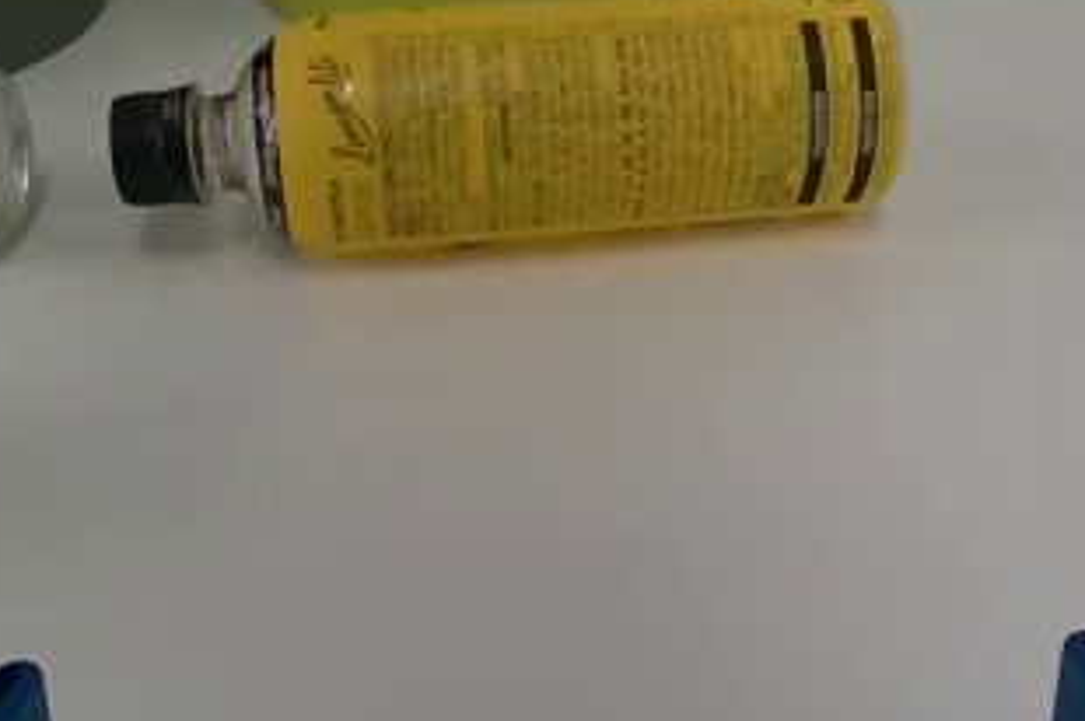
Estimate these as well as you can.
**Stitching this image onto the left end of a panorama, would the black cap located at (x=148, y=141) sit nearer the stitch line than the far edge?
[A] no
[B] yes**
[A]

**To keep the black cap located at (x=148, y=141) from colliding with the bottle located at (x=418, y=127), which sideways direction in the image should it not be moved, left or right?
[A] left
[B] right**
[B]

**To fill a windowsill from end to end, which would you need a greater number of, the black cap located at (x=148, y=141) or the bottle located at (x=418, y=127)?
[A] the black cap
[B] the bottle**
[A]

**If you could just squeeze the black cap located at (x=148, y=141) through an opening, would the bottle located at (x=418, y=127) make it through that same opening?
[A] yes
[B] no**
[B]

